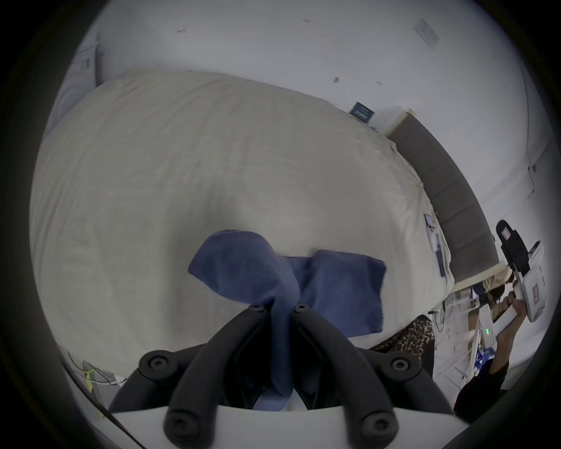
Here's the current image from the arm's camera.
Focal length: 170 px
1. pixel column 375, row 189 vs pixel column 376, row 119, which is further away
I think pixel column 376, row 119.
